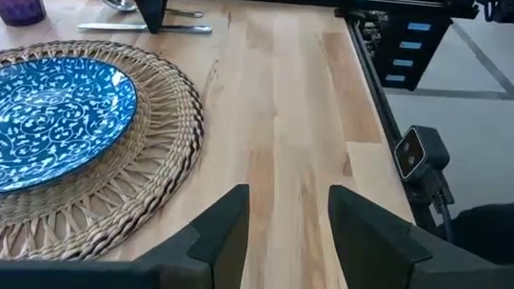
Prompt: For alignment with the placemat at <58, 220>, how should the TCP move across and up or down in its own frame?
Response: 19.6 cm left; 10.4 cm down

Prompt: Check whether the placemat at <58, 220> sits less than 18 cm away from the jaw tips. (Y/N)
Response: N

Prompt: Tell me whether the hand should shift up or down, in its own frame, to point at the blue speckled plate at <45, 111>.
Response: down

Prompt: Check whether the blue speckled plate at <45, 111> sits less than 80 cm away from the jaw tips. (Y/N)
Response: Y

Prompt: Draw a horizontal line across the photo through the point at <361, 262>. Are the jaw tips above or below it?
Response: above

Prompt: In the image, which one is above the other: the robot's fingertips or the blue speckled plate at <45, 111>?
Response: the blue speckled plate at <45, 111>

